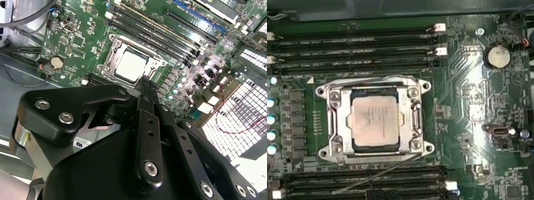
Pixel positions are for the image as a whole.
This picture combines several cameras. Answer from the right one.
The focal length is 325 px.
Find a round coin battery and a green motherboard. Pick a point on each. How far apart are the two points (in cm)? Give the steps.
Round coin battery: at (498, 54), depth ≈ 28.7 cm
Green motherboard: at (480, 99), depth ≈ 29.2 cm
Offset in the image plane ≈ 4.3 cm
Depth offset = 29.2 - 28.7 = 0.5 cm
Distance = √(offset in the image plane² + depth offset²) = √(4.3² + 0.5²) = 4.3 cm
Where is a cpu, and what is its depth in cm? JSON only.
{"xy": [373, 121], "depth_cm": 28.3}
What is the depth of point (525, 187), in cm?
29.1
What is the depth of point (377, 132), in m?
0.282
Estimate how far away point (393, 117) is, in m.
0.283
